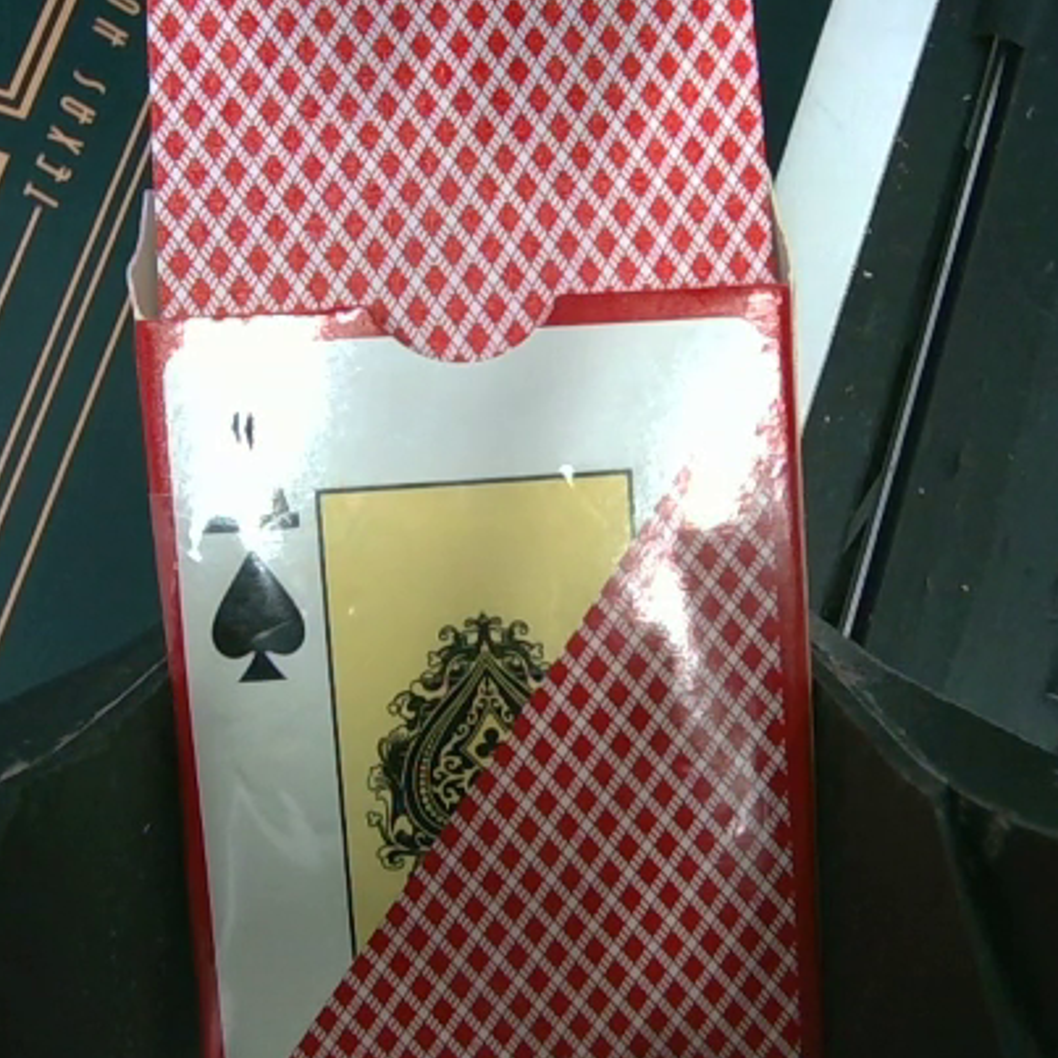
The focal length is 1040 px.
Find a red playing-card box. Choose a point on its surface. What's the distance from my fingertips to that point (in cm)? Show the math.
Where the fingertips would meet: at (516, 603), depth ~ 14.9 cm
Red playing-card box: at (465, 347), depth ~ 10.2 cm
Forward = object depth - fingertip depth = 10.2 - 14.9 = -4.7 cm
Right of the fingertips ~ -0.3 cm
Down from the fingertips ~ -3.1 cm
Distance = sqrt(forward**2 + right**2 + down**2) = sqrt((-4.7)**2 + (-0.3)**2 + (-3.1)**2) = 5.6 cm
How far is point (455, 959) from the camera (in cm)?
10.1
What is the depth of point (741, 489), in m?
0.103
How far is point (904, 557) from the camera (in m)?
0.344
